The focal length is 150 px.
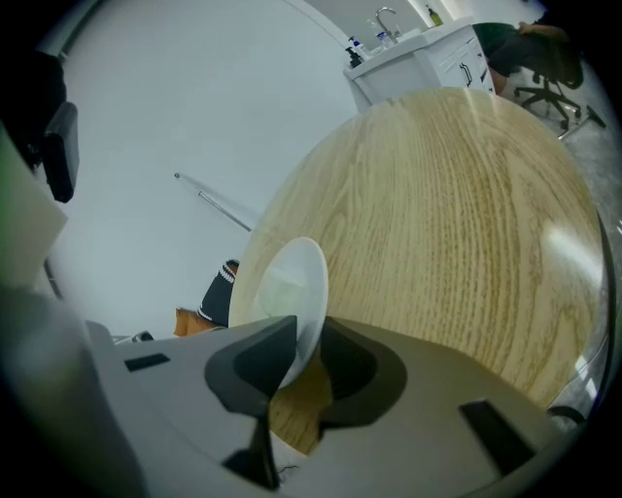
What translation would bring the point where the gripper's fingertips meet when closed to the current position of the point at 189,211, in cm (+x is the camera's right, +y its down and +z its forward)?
(-72.8, -25.9, 60.9)

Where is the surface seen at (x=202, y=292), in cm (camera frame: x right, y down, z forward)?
(-90.0, 37.6, 101.5)

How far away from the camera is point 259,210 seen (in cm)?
85.7

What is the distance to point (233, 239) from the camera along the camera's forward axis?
0.896 metres

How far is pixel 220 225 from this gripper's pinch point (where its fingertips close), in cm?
93.0

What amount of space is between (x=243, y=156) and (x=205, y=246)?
0.617 m

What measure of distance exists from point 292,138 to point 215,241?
78.1 centimetres

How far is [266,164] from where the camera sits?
73.6cm

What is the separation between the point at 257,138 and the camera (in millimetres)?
649

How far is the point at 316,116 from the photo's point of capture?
662 mm

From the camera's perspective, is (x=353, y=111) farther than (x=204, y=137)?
Yes

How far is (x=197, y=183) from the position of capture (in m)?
0.662

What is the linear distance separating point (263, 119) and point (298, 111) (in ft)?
0.626

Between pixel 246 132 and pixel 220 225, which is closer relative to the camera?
pixel 246 132

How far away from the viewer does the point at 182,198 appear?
2.186ft

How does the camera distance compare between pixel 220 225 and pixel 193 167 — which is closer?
pixel 193 167

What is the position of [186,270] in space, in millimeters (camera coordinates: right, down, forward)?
(-931, 181, 884)

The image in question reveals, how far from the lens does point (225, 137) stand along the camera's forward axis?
0.596m

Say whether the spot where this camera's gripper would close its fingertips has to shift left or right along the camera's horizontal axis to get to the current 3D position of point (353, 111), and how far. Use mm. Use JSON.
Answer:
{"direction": "right", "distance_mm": 248}

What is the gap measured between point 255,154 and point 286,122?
0.789 feet

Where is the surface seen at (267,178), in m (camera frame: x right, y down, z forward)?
(-0.256, -0.385, 0.777)

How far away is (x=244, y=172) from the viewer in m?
0.721

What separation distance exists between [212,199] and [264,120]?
0.523 m

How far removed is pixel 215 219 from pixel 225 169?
30.1 centimetres
